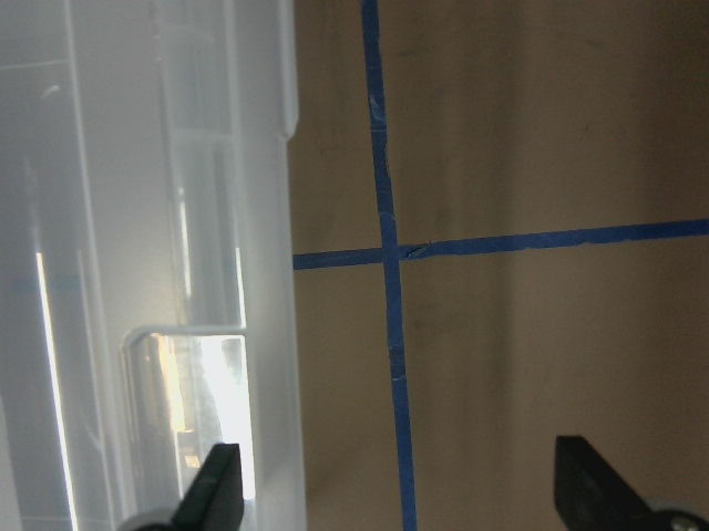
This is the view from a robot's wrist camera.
> From the camera, how far is the spot at (299, 199) in inches?
12.8 inches.
> Give the depth of the spot at (379, 87) relative to the camera. In inches, please.
12.2 inches.
> what depth is the spot at (554, 378) at
In inches, please.
13.4 inches.
> Tell me how far into the scene the spot at (543, 205) sits, measured from the camera. In inches, please.
12.6 inches.
> Depth reading at the spot at (657, 342) in inches?
13.1 inches.
> From the camera, how far is the spot at (435, 111) in inches?
12.3 inches.
> what depth is the spot at (359, 47) at
In inches, please.
12.0 inches.
